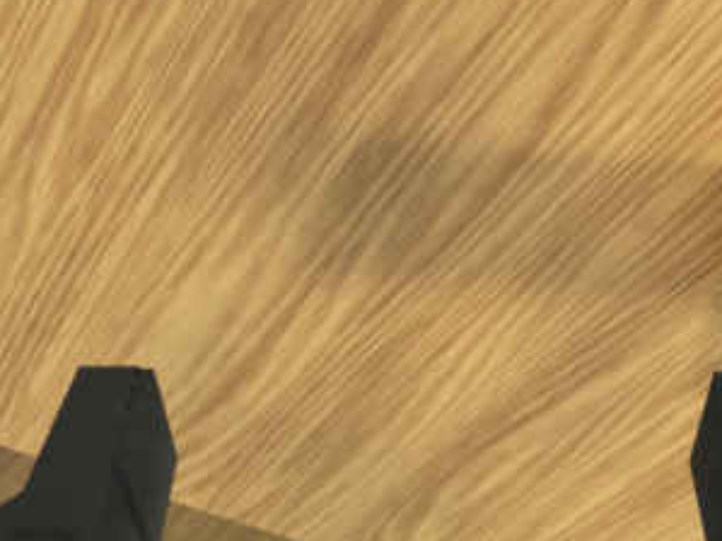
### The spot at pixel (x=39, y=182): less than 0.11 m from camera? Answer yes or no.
No

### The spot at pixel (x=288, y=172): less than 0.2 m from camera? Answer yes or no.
No

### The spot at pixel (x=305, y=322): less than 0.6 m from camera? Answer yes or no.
Yes

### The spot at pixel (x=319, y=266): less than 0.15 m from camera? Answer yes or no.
No

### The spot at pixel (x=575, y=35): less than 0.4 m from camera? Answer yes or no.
Yes

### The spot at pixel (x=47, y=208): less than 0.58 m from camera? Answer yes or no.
Yes

